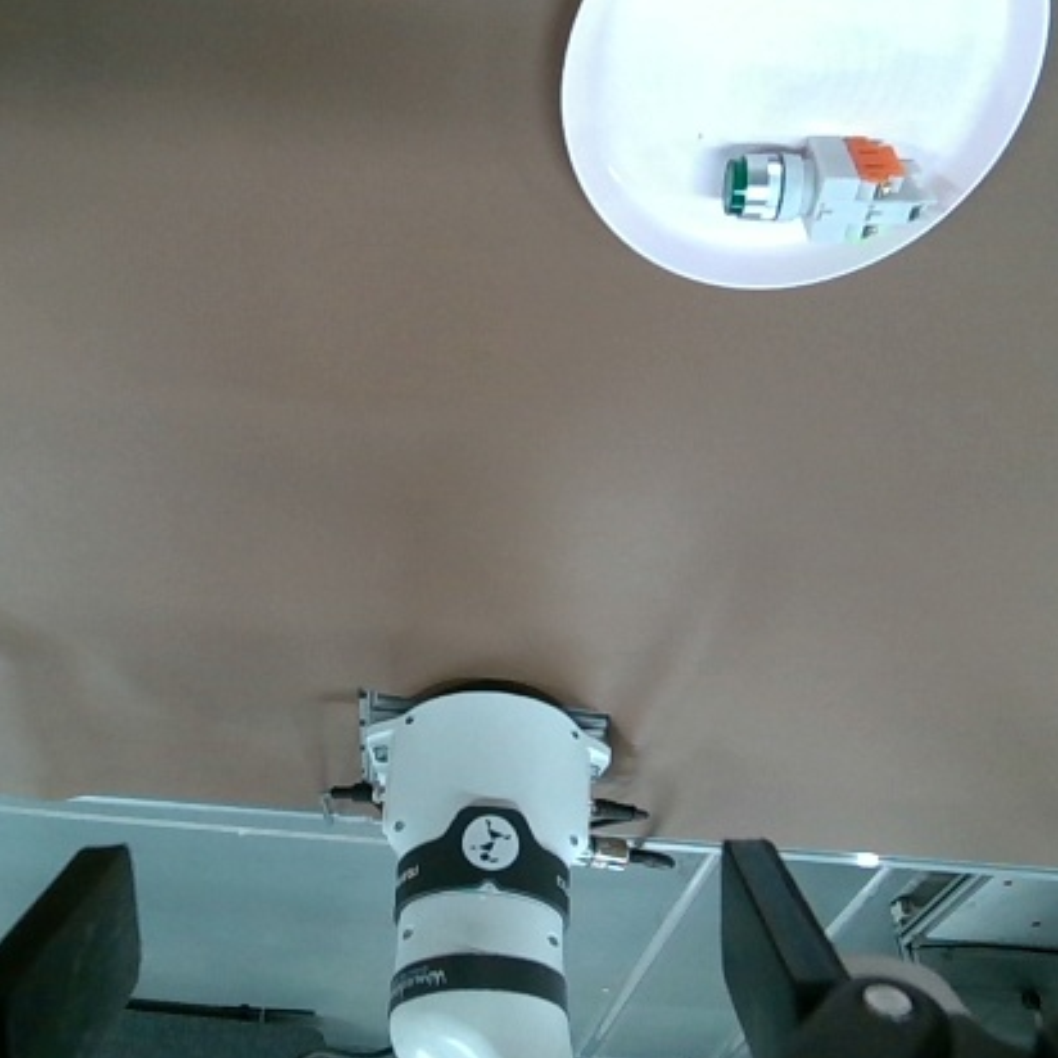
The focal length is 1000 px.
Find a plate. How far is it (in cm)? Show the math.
Position in the image: (771, 8)
Opposite edges: (563, 80), (1036, 80)
Apparent size = 1036 - 563 = 473 px
Actual size ≈ 18.7 cm
Depth = focal length * actual size / apparent size = 1000 * 18.7 / 473 = 39.5 cm
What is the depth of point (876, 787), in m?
0.817
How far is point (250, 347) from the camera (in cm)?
51.0
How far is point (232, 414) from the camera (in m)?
0.544
